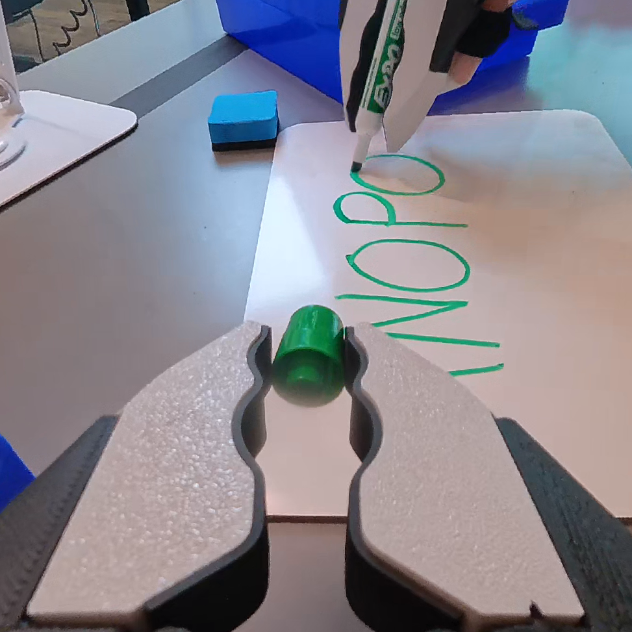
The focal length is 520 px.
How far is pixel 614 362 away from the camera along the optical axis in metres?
0.229

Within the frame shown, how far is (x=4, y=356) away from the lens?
10.06 inches

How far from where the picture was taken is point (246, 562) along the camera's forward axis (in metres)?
0.068

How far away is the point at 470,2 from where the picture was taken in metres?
0.274

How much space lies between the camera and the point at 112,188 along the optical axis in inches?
14.62

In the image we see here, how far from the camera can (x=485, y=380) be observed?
0.226 m

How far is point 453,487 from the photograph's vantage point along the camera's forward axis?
0.079m

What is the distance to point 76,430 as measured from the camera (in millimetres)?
220

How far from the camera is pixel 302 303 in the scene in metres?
0.269
